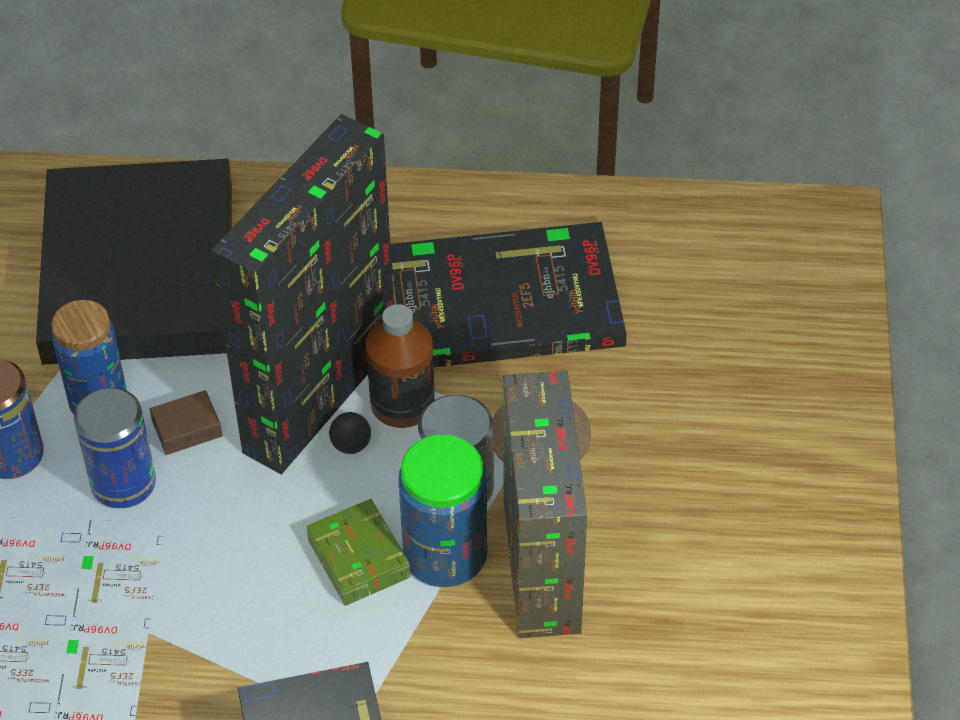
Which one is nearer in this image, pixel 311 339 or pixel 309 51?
pixel 311 339

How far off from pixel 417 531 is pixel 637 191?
57.6 centimetres

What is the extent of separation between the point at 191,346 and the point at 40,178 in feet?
1.05

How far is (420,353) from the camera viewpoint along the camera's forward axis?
2260mm

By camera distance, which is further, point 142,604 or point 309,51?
point 309,51

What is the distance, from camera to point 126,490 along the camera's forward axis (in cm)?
224.7

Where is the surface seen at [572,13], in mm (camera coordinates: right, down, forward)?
(136, -508, 3319)

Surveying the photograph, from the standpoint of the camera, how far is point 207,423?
2.31 meters

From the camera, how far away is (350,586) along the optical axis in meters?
2.18

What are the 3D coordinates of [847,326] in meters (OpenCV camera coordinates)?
(0.392, -0.036, 2.412)

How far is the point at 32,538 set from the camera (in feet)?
7.39

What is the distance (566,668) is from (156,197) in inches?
28.35

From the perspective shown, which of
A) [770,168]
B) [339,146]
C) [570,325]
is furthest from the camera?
[770,168]

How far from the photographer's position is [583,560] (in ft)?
6.82

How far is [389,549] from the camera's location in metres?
2.21

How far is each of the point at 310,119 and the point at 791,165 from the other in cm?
81.2

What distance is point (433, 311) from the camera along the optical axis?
2404 mm
